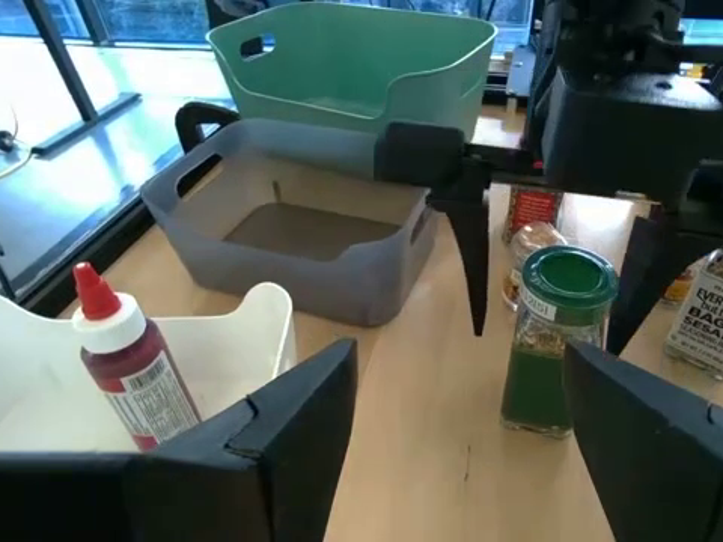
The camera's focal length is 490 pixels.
TCP lateral offset to the green-capped spice jar at 547,342 ... Right: 5.2 centimetres.
